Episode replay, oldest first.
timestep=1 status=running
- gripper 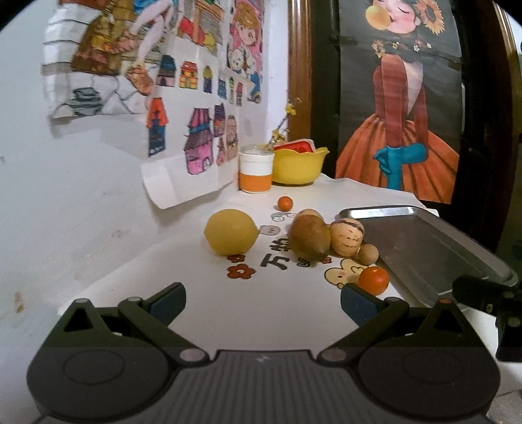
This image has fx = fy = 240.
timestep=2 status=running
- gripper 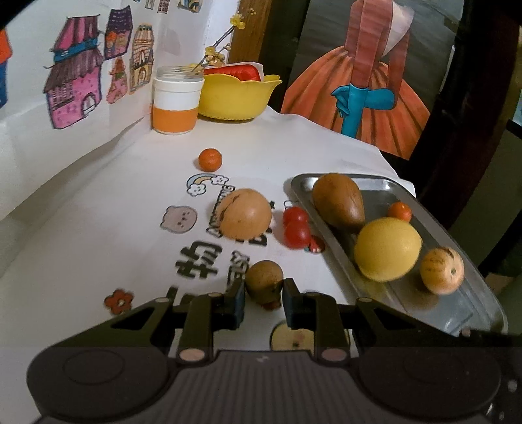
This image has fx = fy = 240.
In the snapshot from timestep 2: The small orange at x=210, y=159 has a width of 3.1 cm.
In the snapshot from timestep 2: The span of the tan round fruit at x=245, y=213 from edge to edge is 4.9 cm.
